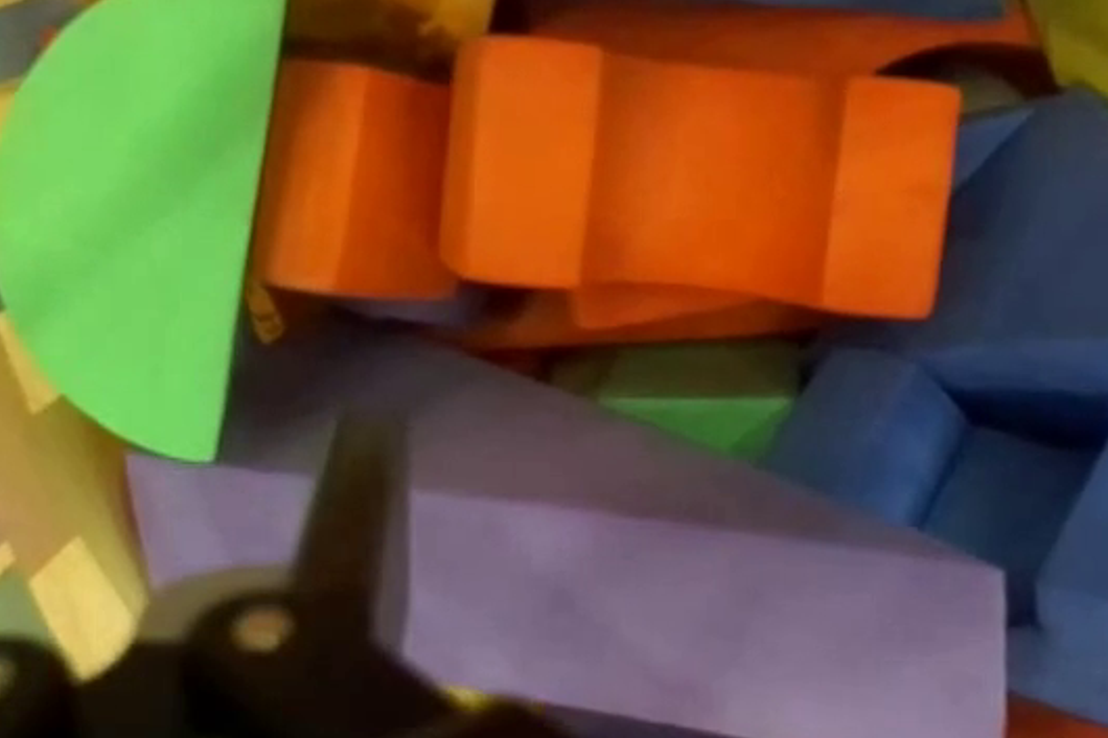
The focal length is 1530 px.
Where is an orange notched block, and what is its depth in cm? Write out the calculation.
Location: (676, 176)
Opposite edges: (449, 154), (946, 204)
Span in the image = √((946 - 449)² + (204 - 154)²) = 500 px
True span ≈ 7.7 cm
Distance = focal length × true span / span in the image = 1530 × 7.7 / 500 = 23.6 cm
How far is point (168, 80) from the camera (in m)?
0.236
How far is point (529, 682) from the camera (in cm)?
25.7
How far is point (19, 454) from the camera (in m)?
0.267
